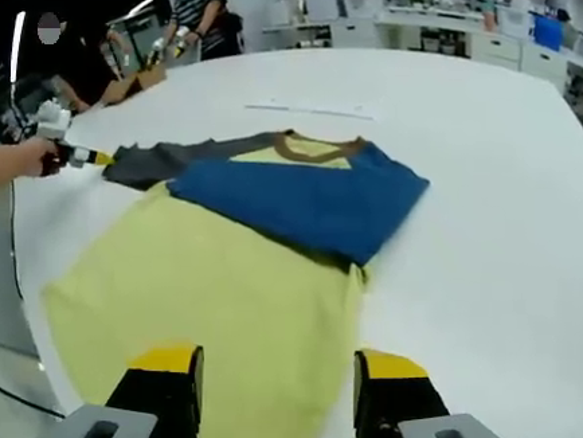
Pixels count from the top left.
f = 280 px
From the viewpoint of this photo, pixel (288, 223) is 27.5cm away.
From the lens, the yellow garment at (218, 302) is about 22.4cm away.
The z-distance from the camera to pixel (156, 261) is 27.1cm.
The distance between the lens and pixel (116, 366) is 19.2cm.
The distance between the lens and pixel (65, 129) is 39.3cm.
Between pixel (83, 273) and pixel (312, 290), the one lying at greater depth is pixel (83, 273).
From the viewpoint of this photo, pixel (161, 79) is 114.5cm away.
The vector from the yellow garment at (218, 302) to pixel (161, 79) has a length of 130.5cm.
